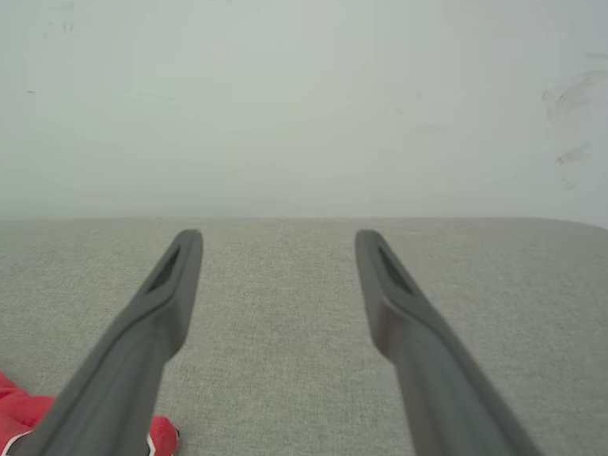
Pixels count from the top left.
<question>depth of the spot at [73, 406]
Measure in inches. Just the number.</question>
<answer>2.3</answer>
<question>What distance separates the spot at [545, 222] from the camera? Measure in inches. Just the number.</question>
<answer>19.3</answer>
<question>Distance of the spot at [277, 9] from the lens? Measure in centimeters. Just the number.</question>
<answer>52.8</answer>
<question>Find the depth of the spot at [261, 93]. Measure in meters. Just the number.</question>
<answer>0.588</answer>
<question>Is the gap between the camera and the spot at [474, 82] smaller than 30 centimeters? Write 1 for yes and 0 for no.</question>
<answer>0</answer>
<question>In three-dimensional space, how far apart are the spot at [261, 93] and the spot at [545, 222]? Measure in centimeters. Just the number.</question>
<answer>42.6</answer>
